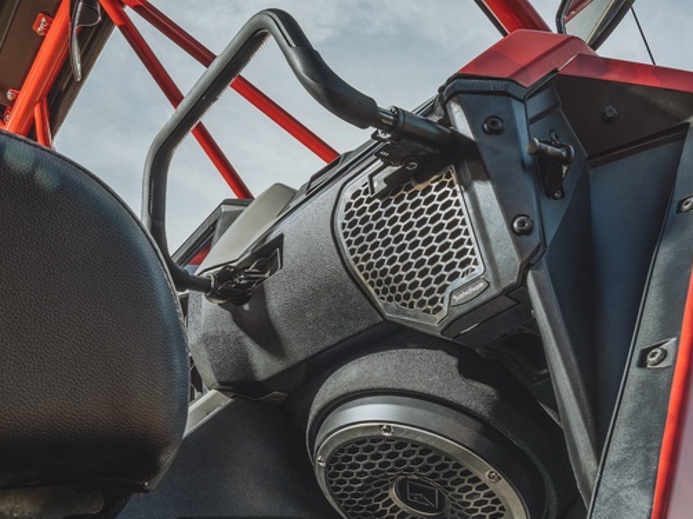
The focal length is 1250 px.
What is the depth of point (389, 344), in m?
1.517
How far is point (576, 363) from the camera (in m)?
1.283
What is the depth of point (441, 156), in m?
1.379
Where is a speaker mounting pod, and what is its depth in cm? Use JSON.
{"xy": [427, 481], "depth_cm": 148.3}
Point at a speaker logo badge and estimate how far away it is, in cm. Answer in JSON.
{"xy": [418, 497], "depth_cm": 153.4}
